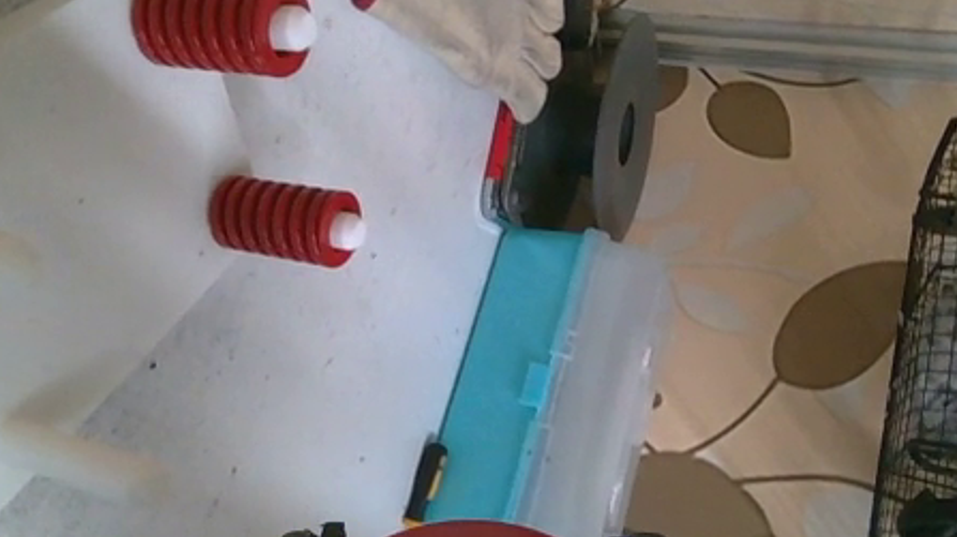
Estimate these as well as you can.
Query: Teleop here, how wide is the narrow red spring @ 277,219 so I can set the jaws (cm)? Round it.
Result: 3 cm.
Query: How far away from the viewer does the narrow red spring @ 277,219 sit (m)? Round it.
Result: 0.31 m.
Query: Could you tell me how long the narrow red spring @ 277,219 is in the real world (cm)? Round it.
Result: 6 cm.
